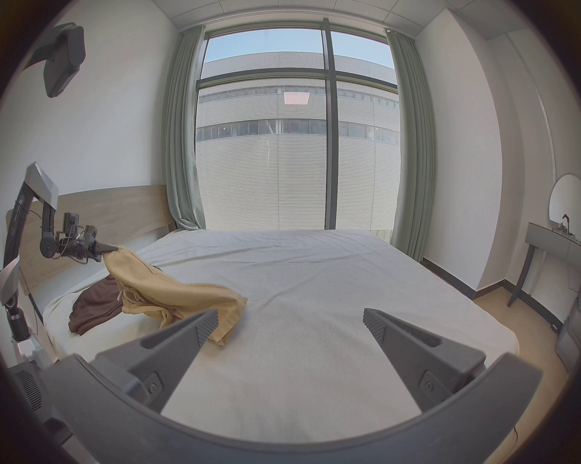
viewer distance to pixel (203, 198) (feet): 5
pixel (433, 208) depth value (feet): 4
sensor-to-pixel (372, 136) distance (feet): 4
